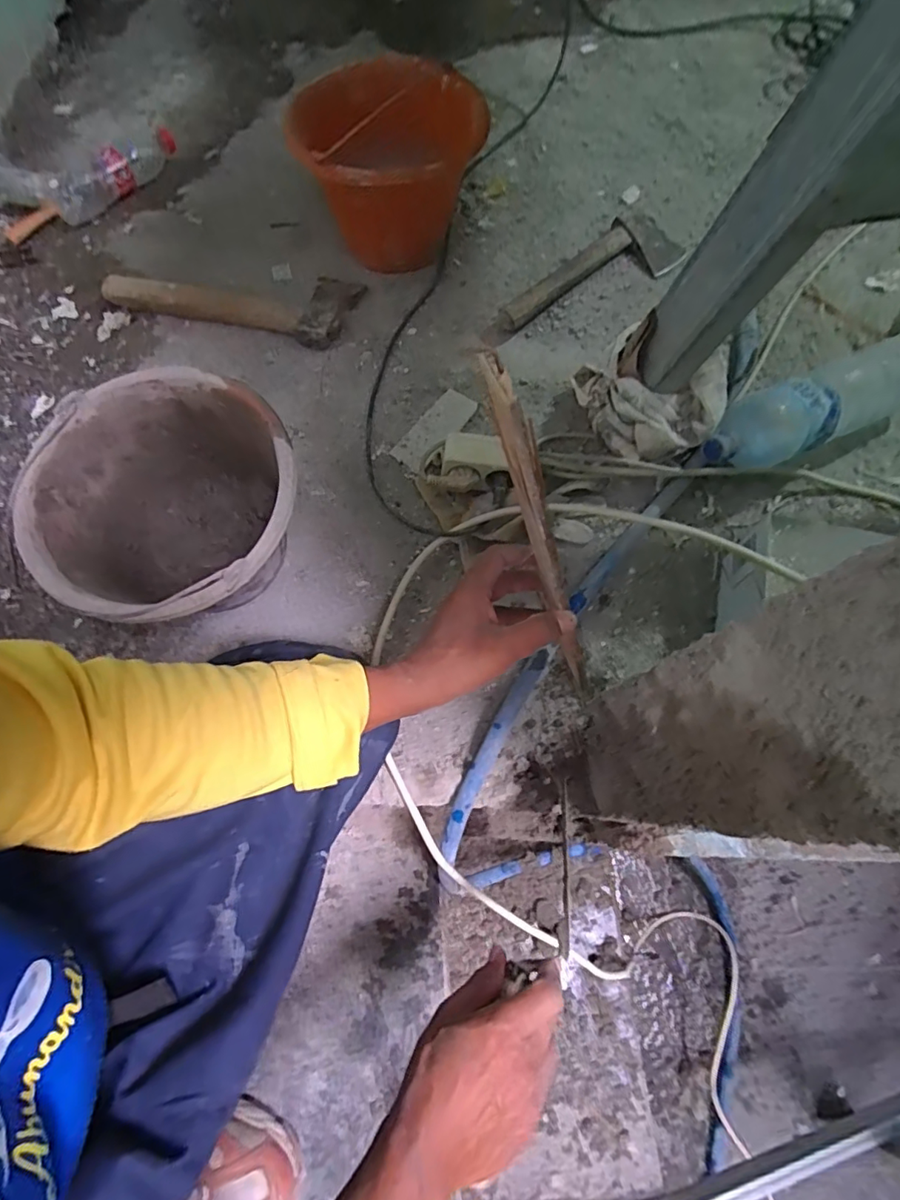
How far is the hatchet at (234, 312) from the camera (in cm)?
76.8
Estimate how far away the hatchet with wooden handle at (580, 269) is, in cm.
75.5
